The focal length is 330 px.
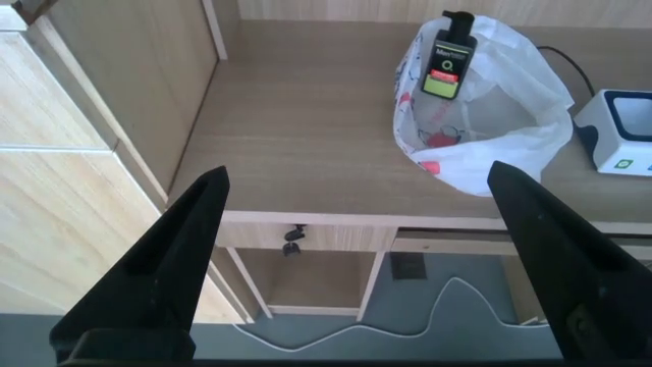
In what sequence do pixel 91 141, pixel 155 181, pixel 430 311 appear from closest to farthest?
pixel 91 141
pixel 155 181
pixel 430 311

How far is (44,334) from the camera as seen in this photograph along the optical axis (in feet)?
3.408

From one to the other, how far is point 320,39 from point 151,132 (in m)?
0.401

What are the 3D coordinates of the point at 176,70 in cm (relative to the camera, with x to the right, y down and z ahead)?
(-20.4, -17.1, 46.6)

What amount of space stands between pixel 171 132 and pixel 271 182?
153 mm

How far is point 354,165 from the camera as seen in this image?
48.8 cm

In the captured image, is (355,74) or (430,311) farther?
(430,311)

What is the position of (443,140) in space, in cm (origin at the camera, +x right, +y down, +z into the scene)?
(18.3, -8.2, 51.5)

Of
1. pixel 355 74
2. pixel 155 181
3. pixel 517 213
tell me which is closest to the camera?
pixel 517 213

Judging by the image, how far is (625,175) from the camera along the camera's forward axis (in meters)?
0.490

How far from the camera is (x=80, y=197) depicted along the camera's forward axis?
43.1 cm

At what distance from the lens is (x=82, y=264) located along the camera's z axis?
624mm

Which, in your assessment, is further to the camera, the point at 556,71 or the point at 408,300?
the point at 408,300

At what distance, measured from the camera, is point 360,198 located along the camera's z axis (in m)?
0.457

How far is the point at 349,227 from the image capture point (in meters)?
0.493

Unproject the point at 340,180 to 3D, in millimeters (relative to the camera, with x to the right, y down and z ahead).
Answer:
(23, -18, 472)

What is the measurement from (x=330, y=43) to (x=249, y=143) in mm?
296

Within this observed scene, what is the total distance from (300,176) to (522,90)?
15.26 inches

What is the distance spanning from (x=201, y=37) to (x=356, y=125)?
28.7 cm

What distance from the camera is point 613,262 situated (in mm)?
82

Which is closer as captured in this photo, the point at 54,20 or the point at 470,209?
the point at 54,20

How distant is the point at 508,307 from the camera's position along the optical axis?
1.064 meters

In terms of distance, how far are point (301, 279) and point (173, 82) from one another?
67.2cm
